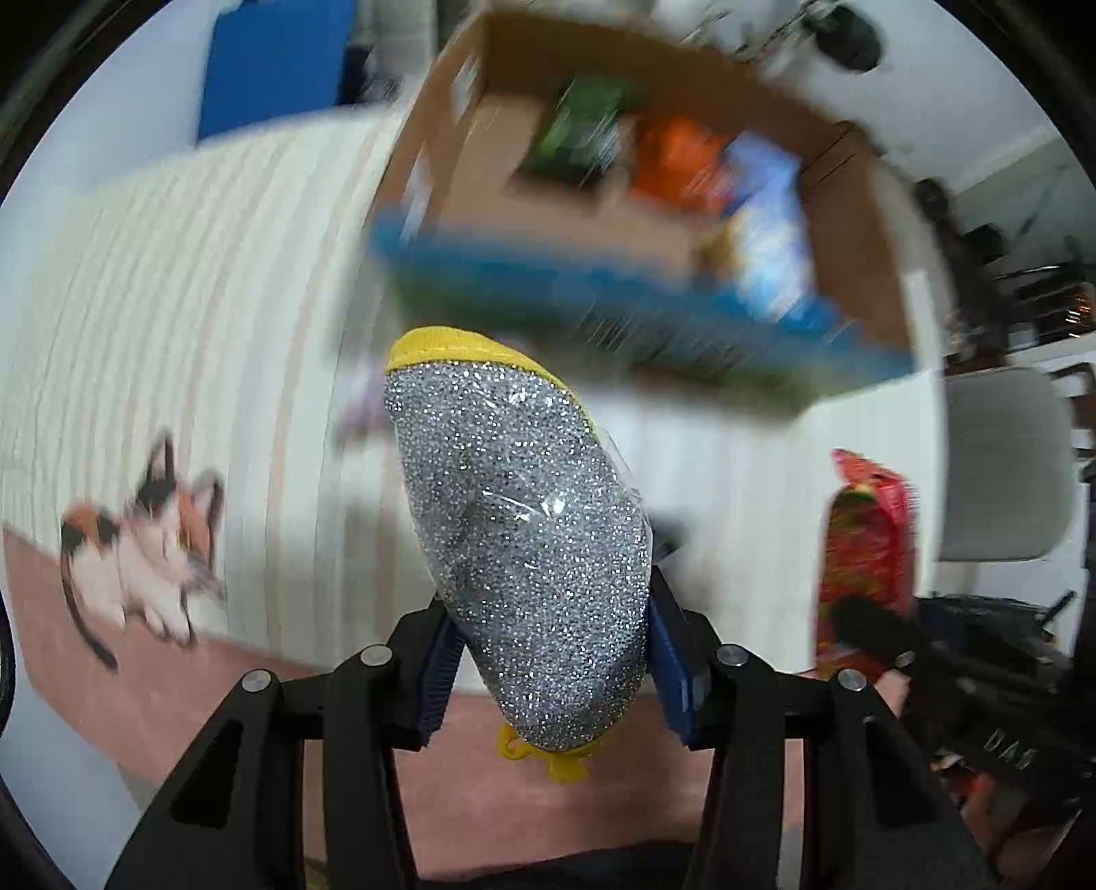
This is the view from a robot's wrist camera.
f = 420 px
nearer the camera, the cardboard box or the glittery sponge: the glittery sponge
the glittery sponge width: 5.0 cm
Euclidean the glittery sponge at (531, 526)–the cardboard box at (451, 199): 25.6 cm
